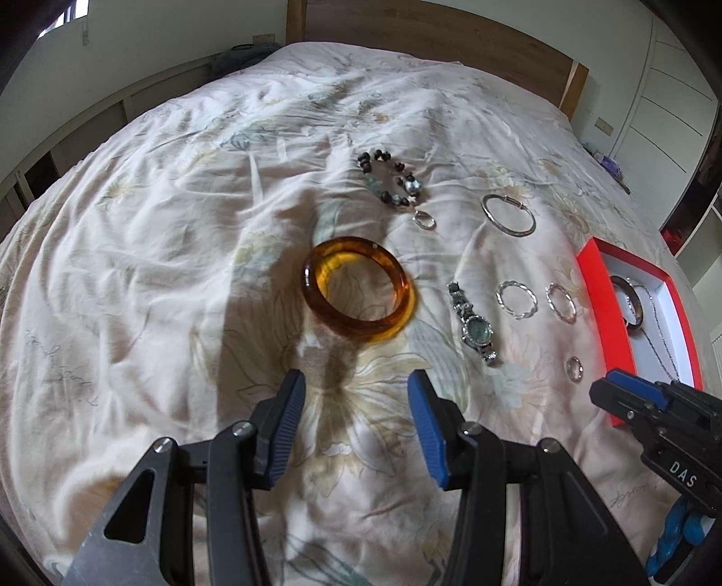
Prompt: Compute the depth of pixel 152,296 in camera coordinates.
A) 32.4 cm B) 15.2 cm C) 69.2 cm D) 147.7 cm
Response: B

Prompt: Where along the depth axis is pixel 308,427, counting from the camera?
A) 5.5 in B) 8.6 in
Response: A

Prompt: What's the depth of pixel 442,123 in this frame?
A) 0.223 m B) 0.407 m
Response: B

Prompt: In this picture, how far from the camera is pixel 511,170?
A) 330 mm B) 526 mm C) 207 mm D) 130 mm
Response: A

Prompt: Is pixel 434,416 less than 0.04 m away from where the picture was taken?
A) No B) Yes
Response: A

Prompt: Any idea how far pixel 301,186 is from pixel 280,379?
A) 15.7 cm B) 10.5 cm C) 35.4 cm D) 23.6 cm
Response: A

